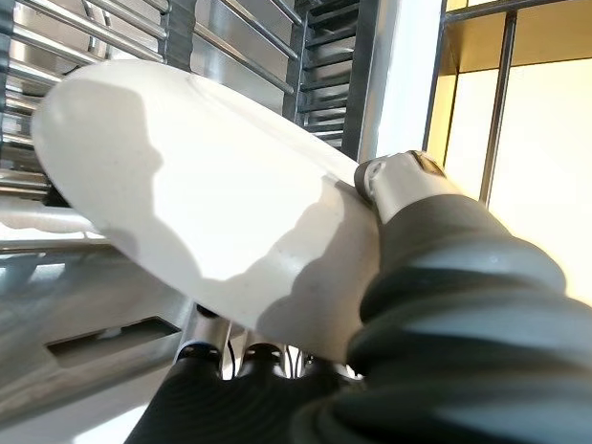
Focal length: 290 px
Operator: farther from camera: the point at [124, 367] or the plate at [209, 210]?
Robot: point at [124, 367]
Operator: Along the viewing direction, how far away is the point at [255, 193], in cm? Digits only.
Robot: 8.3
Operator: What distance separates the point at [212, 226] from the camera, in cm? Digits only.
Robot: 7.9
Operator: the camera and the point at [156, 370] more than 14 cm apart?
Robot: No.
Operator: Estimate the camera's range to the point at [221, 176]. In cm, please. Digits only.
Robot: 8.1
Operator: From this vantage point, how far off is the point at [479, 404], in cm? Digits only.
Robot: 4.0
